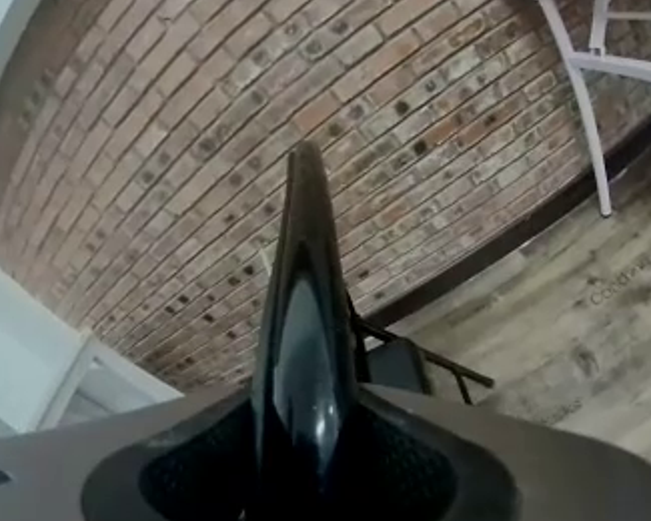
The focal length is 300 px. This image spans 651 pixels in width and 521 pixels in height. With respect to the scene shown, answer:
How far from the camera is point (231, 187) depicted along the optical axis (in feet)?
2.409

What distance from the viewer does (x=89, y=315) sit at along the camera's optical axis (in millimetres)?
981

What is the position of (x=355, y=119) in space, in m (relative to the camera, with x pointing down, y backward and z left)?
(-0.327, -0.657, -0.074)

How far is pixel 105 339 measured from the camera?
1.062 m

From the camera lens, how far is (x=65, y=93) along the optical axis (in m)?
0.541

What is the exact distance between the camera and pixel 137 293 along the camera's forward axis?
0.923m

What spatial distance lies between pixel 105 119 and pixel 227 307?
676mm

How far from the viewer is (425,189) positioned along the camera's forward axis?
0.769 meters

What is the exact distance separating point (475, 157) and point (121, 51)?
3.010 ft

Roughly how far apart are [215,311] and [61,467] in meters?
0.999

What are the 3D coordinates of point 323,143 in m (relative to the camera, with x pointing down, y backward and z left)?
(-0.279, -0.685, 0.002)

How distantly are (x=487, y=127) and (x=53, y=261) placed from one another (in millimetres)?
1426

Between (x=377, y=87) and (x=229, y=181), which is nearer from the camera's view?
(x=377, y=87)

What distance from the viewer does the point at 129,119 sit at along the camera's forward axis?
0.606 meters

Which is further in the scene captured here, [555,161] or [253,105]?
[555,161]

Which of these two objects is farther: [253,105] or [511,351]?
[511,351]

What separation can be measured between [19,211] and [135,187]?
0.503 m

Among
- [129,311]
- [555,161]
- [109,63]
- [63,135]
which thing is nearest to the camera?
[109,63]

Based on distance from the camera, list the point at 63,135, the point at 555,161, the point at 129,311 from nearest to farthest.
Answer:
the point at 63,135
the point at 555,161
the point at 129,311

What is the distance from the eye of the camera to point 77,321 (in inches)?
39.40

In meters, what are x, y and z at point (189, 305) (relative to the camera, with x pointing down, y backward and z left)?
(0.159, -0.961, 0.460)

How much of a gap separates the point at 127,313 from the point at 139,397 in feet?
1.518

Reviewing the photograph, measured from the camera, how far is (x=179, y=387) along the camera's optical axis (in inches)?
49.77
